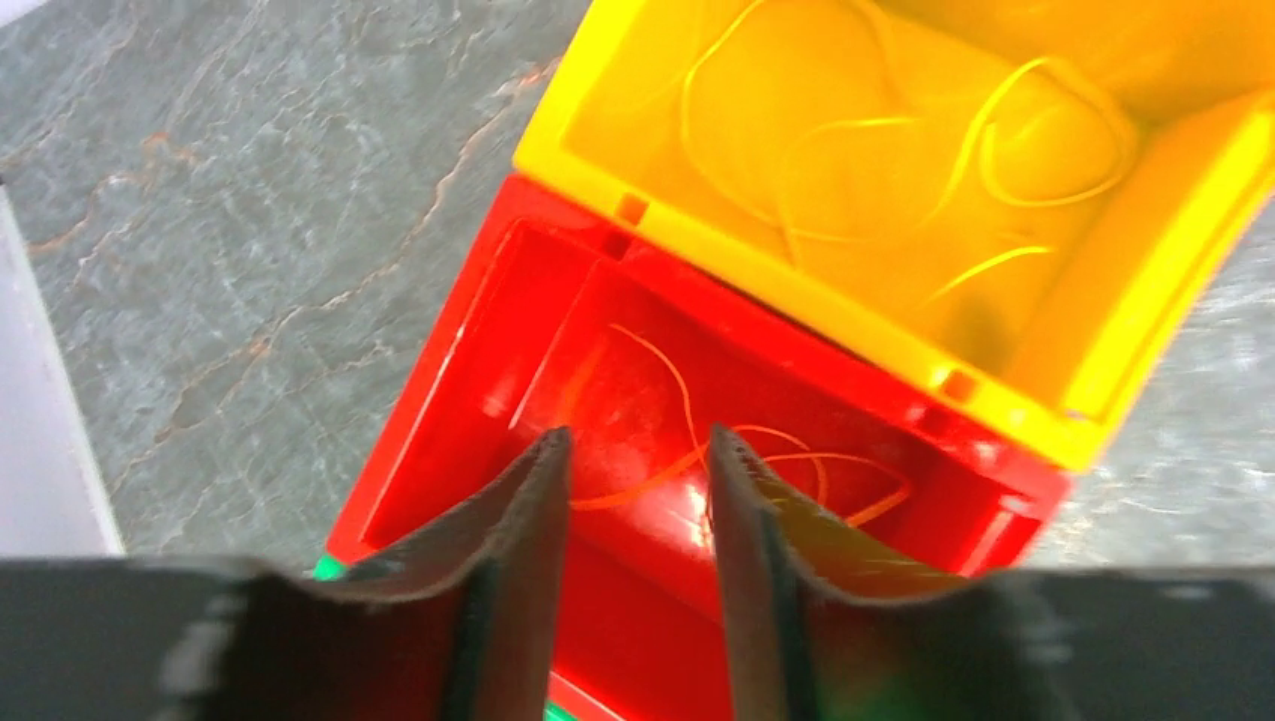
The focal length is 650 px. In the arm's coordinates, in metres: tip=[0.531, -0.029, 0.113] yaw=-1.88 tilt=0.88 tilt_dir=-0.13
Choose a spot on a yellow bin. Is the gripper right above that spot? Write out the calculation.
Yellow bin: at (967, 173)
Spot straight below the gripper: (694, 410)
Error right in the picture ≈ 0.093 m
Error up in the picture ≈ 0.081 m
Picture right, in the arm's axes = (cos(yaw), sin(yaw)) = (cos(-1.88), sin(-1.88)) = (-0.304, -0.953)
Picture up, in the arm's axes = (-sin(yaw), cos(yaw)) = (0.953, -0.304)
Move = error right × picture right + error up × picture up = 0.093 × (-0.304, -0.953) + 0.081 × (0.953, -0.304) = (0.049, -0.113) m
New position = tip + move = (0.531, -0.029) + (0.049, -0.113) = (0.580, -0.142) m
Distance to move = √(0.049² + (-0.113)²) = 0.123 m
Lined up (within 0.02 m)? 0.123 ≥ 0.02, so no
